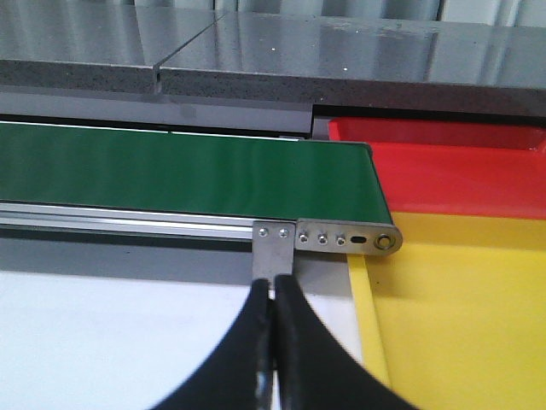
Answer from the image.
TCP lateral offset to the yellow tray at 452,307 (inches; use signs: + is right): +6
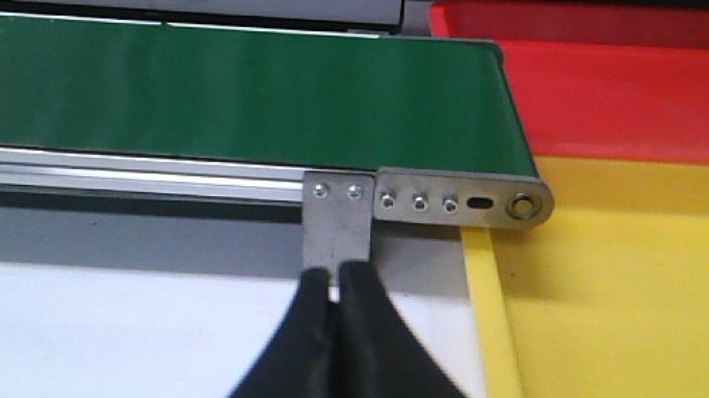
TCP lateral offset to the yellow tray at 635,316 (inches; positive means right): +6
